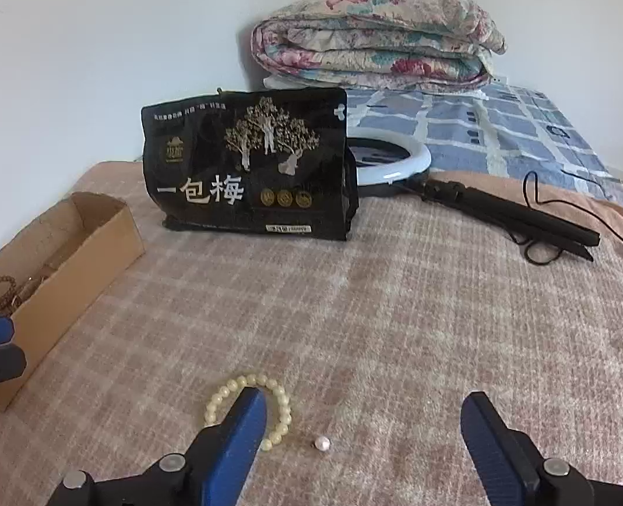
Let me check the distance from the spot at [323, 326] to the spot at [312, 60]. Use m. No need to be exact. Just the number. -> 0.95
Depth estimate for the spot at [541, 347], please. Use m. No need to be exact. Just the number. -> 0.22
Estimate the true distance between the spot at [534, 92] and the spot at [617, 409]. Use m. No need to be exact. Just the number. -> 1.33
